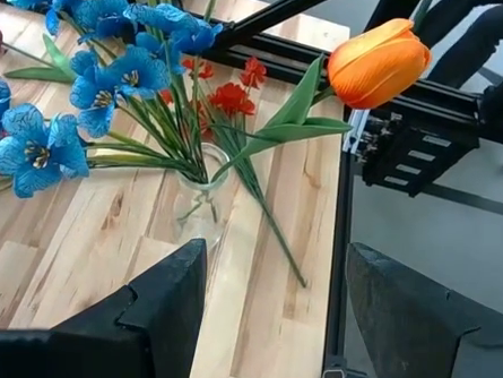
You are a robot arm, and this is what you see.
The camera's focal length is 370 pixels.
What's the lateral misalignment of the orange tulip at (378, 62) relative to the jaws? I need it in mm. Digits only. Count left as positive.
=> -48
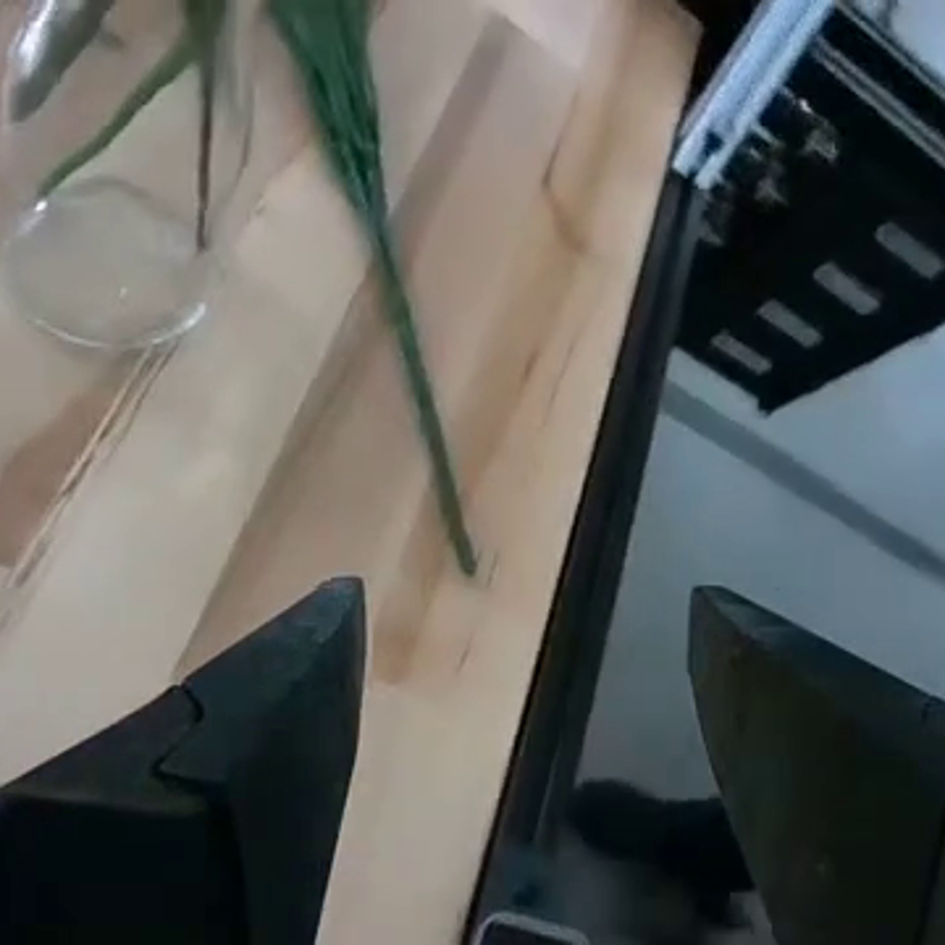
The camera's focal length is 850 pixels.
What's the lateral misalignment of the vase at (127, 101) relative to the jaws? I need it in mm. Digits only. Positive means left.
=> +110
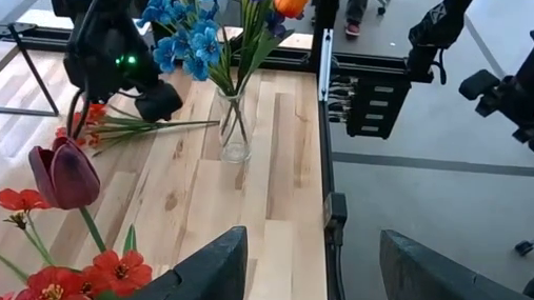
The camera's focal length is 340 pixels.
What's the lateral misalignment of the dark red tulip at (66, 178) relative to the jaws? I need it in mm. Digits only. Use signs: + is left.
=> +149
